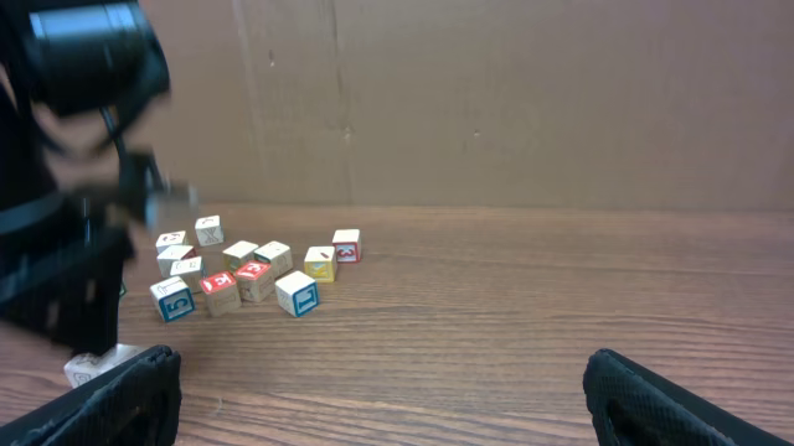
Along the approach axis only, how far from the fingertips to the yellow-faced cube near 320,255?
32.1 cm
For alignment with the lettered cube near 254,273, is a left correction of the hand required?
Yes
How far should you strafe to line up with the yellow-faced cube near 320,255?
Left by 8.3 cm
how far r the fingers from the animal cube near 295,286
31.7 cm
what's the forward distance to the lettered cube near 254,273 from the fingertips along the approach axis
28.7 cm
